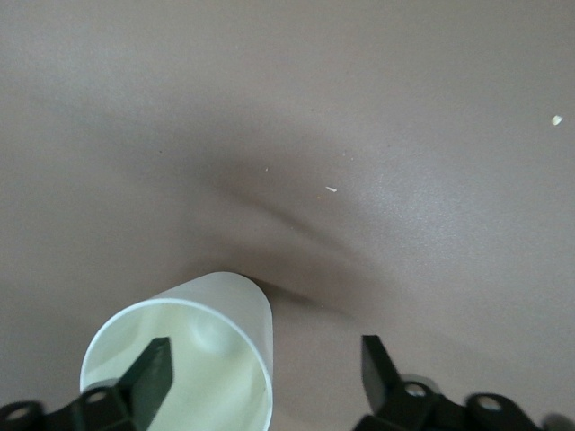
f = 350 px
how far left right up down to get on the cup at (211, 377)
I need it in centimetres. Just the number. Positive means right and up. -3.3, -3.5
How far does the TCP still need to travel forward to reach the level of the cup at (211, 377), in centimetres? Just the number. 2.9
